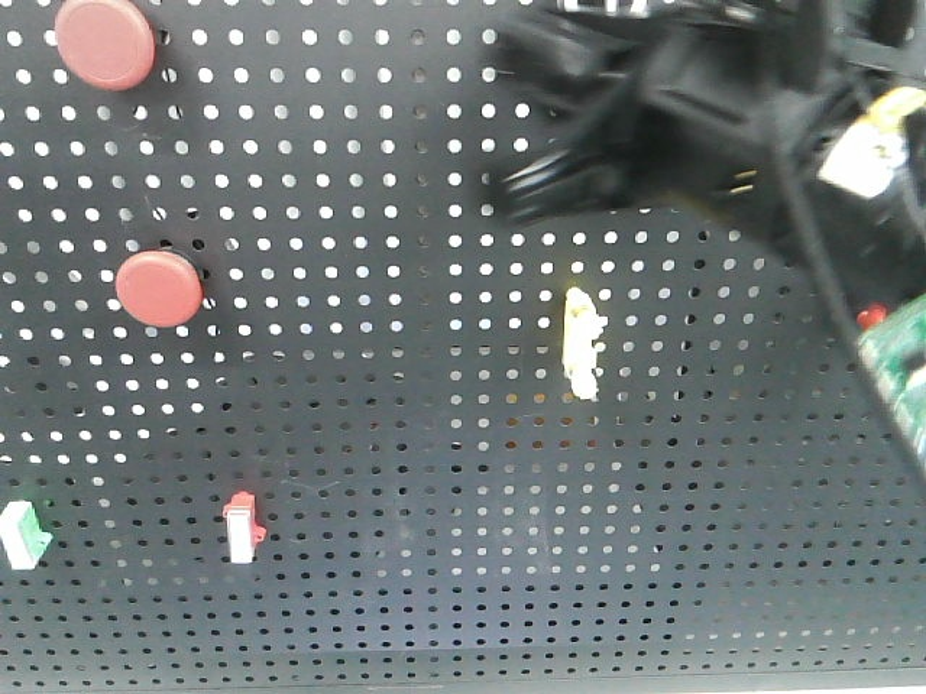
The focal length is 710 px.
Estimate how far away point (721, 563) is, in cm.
45.9
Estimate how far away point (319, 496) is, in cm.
42.5
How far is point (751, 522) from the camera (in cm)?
44.3
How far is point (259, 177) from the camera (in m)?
0.339
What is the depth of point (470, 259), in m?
0.364
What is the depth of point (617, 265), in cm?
36.7
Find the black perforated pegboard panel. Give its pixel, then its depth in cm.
(294, 391), 39.1 cm
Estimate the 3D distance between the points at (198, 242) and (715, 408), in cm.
29.5
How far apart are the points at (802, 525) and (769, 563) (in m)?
0.034
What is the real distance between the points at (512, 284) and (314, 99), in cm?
13.2
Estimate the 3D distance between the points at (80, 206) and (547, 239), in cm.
22.8
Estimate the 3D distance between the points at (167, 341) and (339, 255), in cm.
10.6
